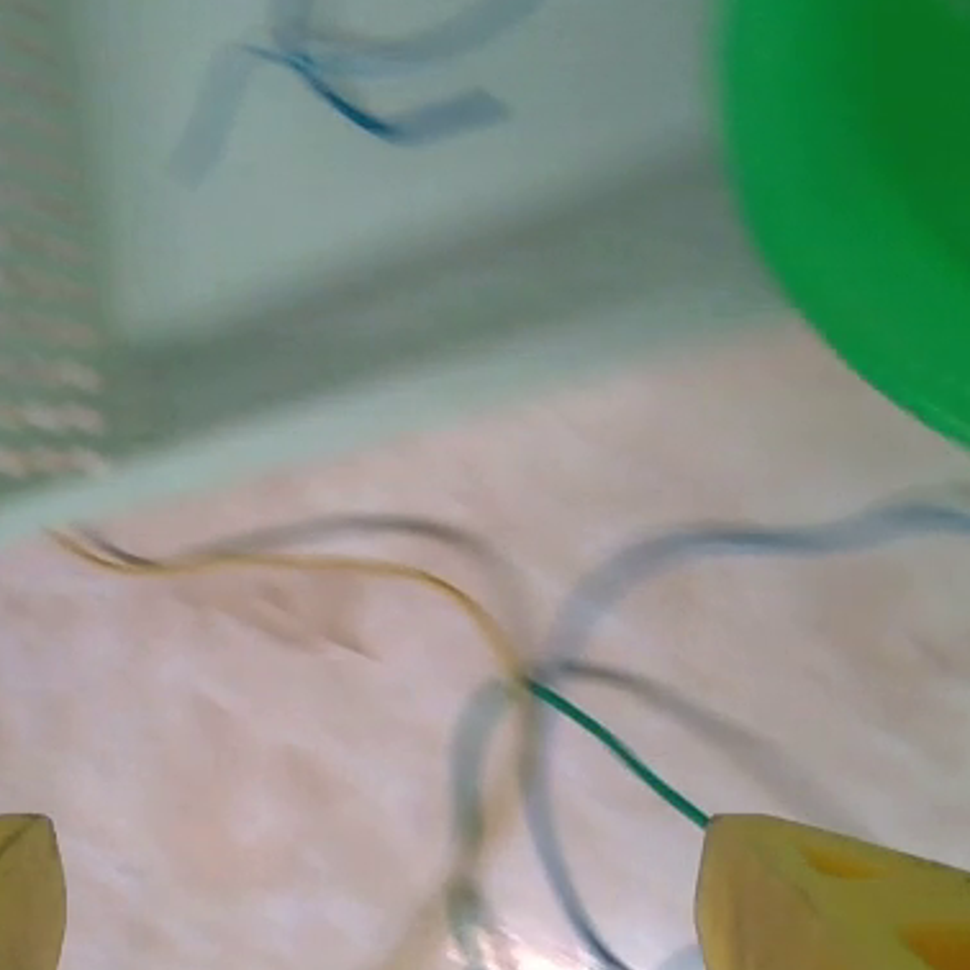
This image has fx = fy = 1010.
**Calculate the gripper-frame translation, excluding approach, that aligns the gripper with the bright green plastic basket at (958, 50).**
The move is 9.6cm right and 6.5cm up.

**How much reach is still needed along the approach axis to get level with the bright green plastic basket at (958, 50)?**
The bright green plastic basket at (958, 50): 11.0cm.

